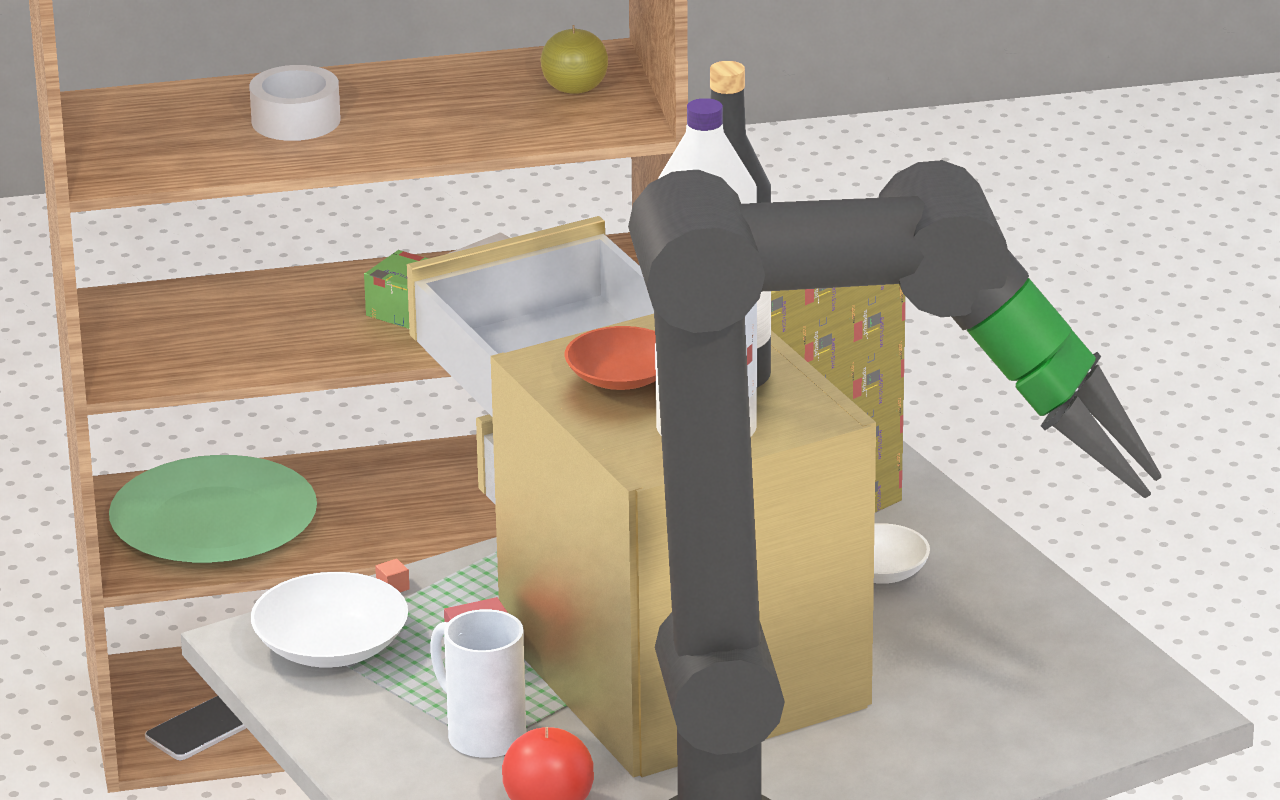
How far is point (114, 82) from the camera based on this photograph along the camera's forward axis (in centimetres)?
694.2

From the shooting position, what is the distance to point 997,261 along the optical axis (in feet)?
12.205

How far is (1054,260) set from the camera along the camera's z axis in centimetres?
678.1

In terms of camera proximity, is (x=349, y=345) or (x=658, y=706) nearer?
(x=658, y=706)

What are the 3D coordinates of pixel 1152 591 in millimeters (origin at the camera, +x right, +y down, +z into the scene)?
(677, 253, 5977)

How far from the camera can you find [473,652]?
157.38 inches

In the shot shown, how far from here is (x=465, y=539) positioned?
5572 mm

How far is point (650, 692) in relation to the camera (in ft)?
13.066

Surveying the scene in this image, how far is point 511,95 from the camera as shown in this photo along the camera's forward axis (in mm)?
5423

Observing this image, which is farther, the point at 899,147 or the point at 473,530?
the point at 899,147

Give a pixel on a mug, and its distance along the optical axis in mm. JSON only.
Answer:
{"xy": [482, 680], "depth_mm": 4011}

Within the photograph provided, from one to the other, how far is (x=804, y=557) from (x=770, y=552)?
38mm

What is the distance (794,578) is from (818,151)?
3.152 m

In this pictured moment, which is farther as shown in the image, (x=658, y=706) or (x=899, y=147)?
(x=899, y=147)

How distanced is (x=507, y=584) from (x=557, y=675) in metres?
0.109

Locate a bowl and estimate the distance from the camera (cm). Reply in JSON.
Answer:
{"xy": [614, 357], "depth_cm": 406.9}

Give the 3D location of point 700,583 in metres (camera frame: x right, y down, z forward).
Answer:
(0.050, 0.152, 3.738)

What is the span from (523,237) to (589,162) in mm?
2776

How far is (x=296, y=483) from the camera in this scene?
222.95 inches
